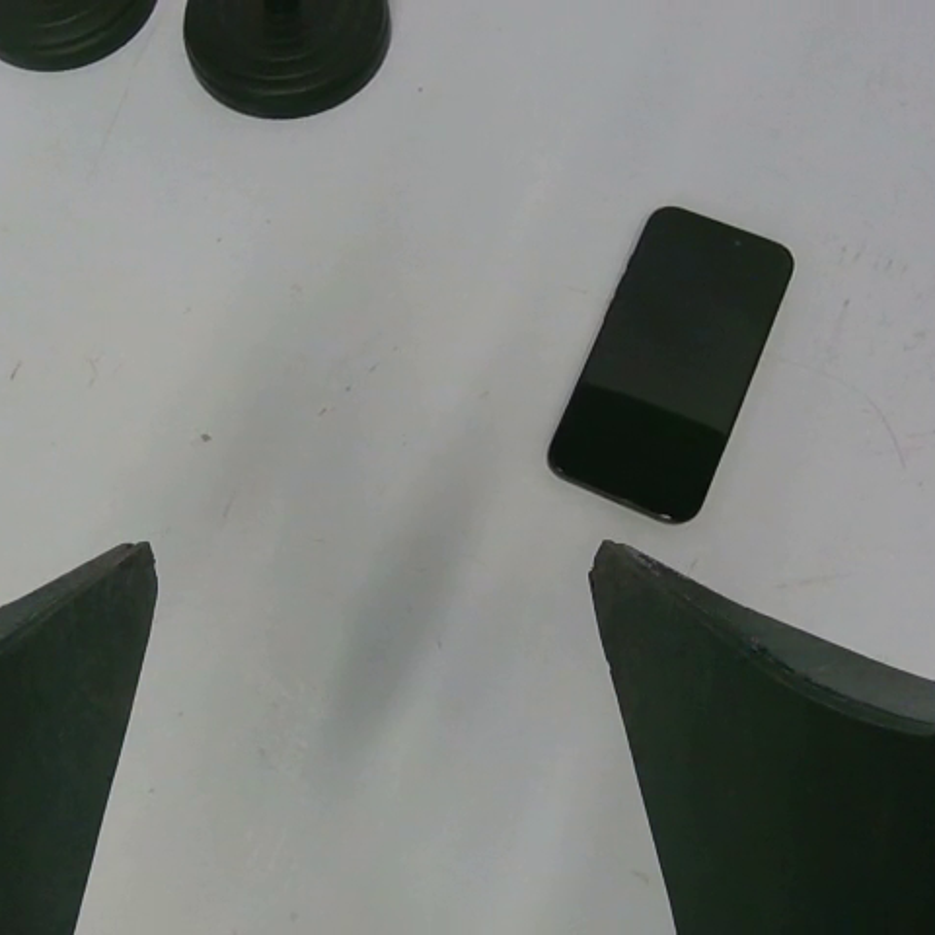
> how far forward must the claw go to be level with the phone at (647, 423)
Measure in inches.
6.0 in
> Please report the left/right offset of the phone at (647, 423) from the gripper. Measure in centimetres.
right 12.3 cm
